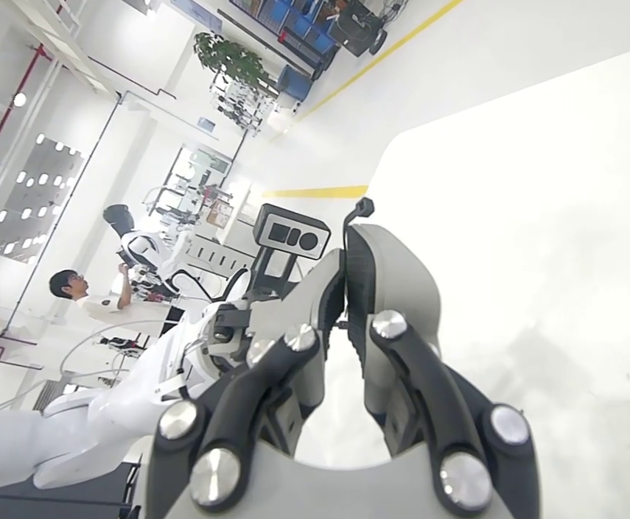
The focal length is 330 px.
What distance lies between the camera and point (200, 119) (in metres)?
6.227

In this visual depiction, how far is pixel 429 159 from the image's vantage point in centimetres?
55.9

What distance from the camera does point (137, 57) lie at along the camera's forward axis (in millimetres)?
5853

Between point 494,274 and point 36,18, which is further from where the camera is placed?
point 36,18

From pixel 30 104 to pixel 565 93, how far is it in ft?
25.070

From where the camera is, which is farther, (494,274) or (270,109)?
(270,109)

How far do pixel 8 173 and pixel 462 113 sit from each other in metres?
7.603

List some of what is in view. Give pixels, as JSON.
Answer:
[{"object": "zip tie", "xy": [365, 206]}]

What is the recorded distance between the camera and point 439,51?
2.030 metres

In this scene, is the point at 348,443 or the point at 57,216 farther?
the point at 57,216

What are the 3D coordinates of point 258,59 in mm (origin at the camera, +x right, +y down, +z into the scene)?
(-788, -2898, 4707)

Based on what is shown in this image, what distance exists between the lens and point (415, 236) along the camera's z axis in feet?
1.676

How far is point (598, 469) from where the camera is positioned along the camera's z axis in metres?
0.223

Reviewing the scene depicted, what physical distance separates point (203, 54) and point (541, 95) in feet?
18.276

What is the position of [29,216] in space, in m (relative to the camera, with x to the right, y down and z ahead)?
(-4.856, -0.761, 6.133)

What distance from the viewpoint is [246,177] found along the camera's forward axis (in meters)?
5.739

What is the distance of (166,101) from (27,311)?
444.0 centimetres

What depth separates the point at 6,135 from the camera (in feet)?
18.738
